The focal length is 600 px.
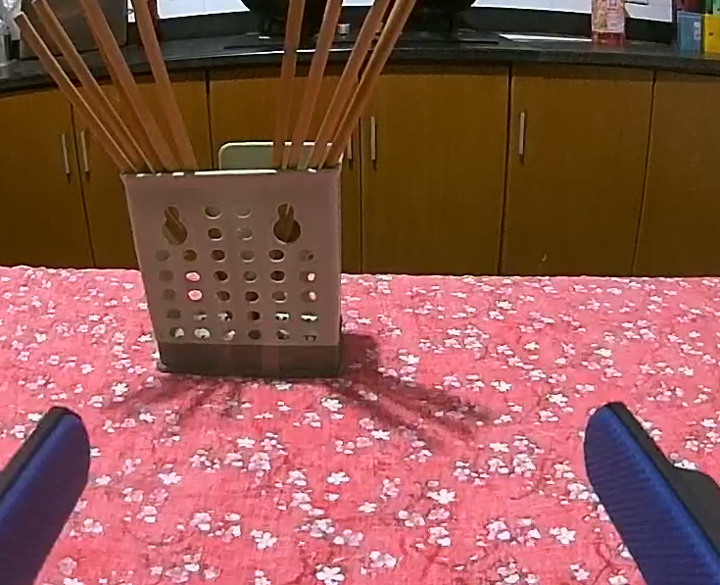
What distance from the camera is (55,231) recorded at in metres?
1.537

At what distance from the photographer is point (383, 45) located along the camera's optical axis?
10.98 inches

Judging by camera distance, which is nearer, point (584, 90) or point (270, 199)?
point (270, 199)

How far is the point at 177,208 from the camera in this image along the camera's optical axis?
34.1cm

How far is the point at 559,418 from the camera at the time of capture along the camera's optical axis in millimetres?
352

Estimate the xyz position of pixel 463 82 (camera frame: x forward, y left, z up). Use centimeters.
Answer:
(139.6, -25.7, 50.9)

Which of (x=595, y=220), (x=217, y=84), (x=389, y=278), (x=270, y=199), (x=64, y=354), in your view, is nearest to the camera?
(x=270, y=199)

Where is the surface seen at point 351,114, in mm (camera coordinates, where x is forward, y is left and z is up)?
(312, 4, 95)

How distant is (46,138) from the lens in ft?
4.640

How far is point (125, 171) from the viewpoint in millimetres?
332

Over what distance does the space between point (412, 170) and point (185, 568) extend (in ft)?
4.383

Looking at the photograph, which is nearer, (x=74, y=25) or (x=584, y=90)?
(x=584, y=90)

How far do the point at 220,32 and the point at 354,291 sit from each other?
162.3 cm

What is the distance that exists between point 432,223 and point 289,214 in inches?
48.86

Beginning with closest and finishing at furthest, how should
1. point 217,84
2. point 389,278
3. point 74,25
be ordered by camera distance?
point 389,278, point 217,84, point 74,25

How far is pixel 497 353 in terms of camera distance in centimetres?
42.3

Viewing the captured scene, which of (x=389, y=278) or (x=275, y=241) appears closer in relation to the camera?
(x=275, y=241)

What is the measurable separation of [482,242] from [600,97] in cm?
50.2

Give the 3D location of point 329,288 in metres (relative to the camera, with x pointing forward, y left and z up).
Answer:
(0.371, 0.019, 0.002)

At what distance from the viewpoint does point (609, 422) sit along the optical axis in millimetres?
105

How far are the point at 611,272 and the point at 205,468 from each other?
156.3cm

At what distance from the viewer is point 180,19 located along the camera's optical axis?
5.871 ft

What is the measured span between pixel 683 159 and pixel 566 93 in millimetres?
414
